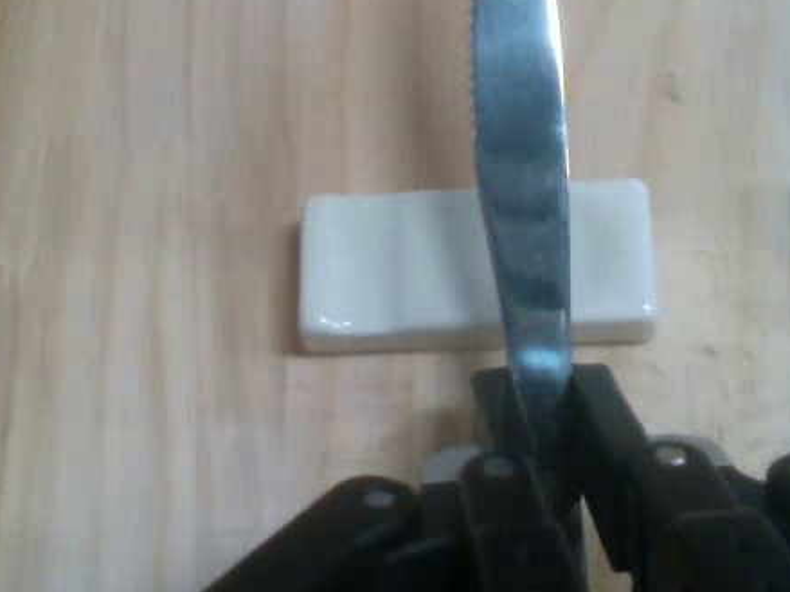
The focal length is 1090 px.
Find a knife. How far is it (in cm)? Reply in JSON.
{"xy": [517, 53], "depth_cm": 17.2}
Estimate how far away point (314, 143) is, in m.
0.251
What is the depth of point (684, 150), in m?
0.241
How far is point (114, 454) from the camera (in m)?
0.234
